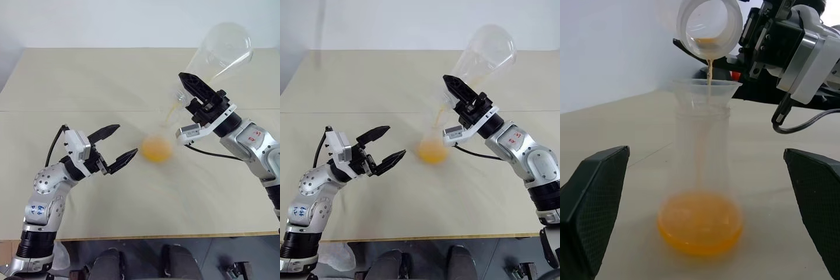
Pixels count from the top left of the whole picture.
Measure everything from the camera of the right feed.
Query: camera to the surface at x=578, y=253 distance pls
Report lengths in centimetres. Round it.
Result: About 6 cm.
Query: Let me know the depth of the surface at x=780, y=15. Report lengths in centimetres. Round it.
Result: About 19 cm.
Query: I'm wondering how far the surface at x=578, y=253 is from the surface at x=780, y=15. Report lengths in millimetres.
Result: About 208 mm.
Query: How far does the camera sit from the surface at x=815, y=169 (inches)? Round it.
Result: About 3 in.
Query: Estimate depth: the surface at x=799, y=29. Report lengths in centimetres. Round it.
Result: About 18 cm.
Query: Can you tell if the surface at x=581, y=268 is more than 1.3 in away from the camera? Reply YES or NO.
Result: YES.
